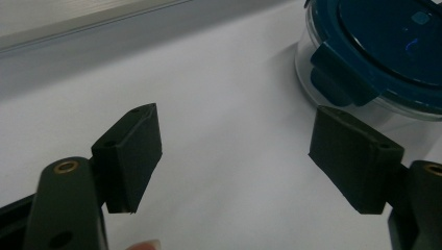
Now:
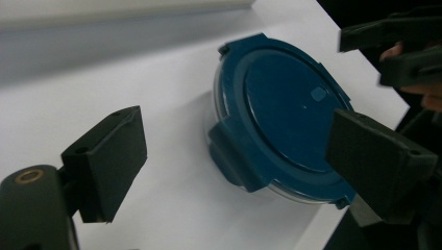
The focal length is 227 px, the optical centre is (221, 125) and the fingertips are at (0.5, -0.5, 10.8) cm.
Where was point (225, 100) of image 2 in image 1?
[323, 25]
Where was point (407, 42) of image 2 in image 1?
out of view
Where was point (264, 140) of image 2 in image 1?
[367, 61]
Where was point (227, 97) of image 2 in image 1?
[324, 23]
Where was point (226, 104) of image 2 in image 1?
[325, 28]
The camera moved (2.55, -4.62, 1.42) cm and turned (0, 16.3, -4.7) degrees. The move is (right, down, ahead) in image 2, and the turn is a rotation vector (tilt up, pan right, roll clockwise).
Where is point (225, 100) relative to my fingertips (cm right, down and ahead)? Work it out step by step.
Match in image 1: (323, 25)
Lens distortion: small
Corrected for the turn = (323, 25) rotated by (0, -16.3, 4.7) degrees = (260, 39)
Disparity in y = 39 − 100 = -61 px
Pixels from centre = 39 − 125 = -86 px
Depth = (focal length × move down − pixels from centre × move ahead) ÷ disparity = (227 × (-4.62) − (-86) × 1.42) ÷ (-61) = (-1048.74 − (-122.12)) ÷ (-61) = -926.62 ÷ (-61) = 15.2 cm
Right of the camera = (x − centre x) × depth ÷ focal length = (225 − 221) × 15.2 ÷ 227 = 0.3 cm
Down from the camera = (y − centre y) × depth ÷ focal length = (100 − 125) × 15.2 ÷ 227 = -1.7 cm
From the fingertips = (right, down, depth) − fingertips = (0.3, -1.7, 15.2) − (0.5, -0.5, 10.8) = (-0.2, -1.2, 4.4) cm
Between the fingers? no
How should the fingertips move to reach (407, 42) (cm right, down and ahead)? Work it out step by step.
Match in image 1: out of view, so can't triangulate
Depth ≈ 21.7 cm
Right of the camera ≈ 18.0 cm
Down from the camera ≈ -8.0 cm
From the fingertips = (right, down, depth) − fingertips = (18.0, -8.0, 21.7) − (0.5, -0.5, 10.8) = (17.5, -7.5, 10.9) cm
Between the fingers? no
